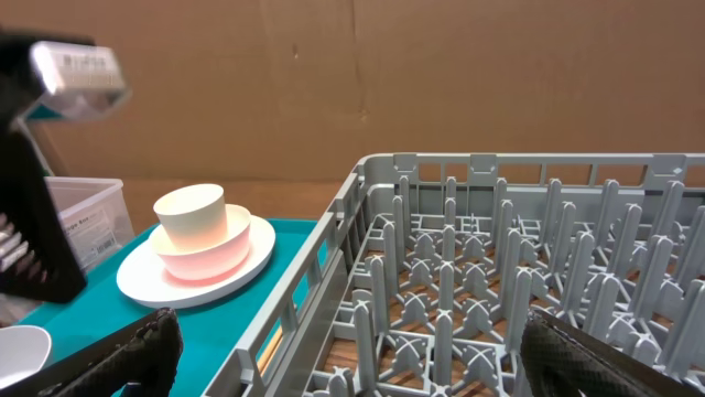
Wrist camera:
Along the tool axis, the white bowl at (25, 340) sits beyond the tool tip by 151 millimetres.
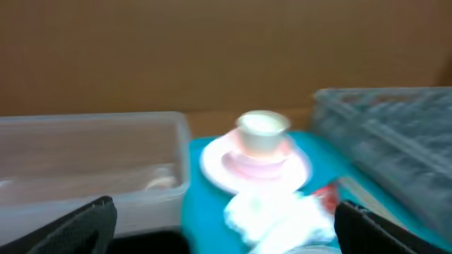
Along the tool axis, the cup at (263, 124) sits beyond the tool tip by 278 millimetres.
